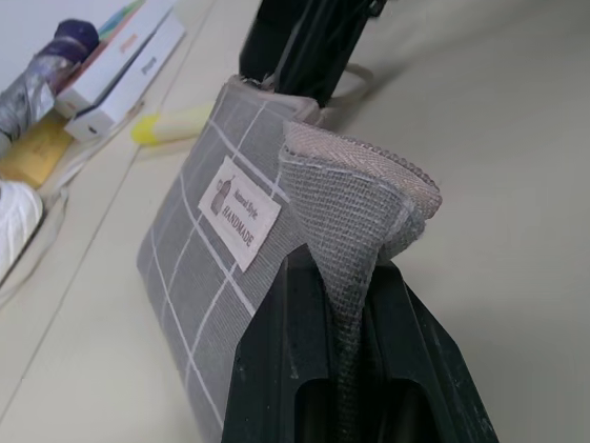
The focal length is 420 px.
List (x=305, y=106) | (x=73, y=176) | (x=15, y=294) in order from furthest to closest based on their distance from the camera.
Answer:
1. (x=73, y=176)
2. (x=15, y=294)
3. (x=305, y=106)

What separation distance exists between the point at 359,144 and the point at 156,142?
1.057 feet

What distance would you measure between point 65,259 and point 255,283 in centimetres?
26.5

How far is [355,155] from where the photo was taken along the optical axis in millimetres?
71

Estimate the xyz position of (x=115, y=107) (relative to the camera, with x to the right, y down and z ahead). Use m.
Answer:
(-0.198, -0.125, 0.453)

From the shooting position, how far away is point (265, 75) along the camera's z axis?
0.209 metres

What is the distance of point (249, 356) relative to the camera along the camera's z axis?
0.062 meters

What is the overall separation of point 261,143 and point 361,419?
0.111 metres

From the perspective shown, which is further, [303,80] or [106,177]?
[106,177]

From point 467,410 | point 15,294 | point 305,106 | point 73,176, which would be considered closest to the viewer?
point 467,410

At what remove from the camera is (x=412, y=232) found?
0.227 ft

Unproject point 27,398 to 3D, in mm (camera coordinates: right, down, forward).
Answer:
(-159, 105, 243)

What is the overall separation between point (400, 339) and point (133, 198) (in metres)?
0.305

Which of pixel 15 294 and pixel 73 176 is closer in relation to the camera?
pixel 15 294

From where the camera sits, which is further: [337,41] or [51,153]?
[51,153]

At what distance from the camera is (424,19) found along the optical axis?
234mm

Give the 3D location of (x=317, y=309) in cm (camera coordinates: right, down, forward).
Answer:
(0.3, 1.4, 6.6)

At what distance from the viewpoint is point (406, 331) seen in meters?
0.064

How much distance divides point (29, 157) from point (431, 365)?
0.547 m

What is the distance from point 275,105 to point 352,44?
56 mm

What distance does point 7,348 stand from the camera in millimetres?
299

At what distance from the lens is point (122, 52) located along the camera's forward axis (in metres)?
0.479

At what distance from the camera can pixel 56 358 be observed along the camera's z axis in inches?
9.88
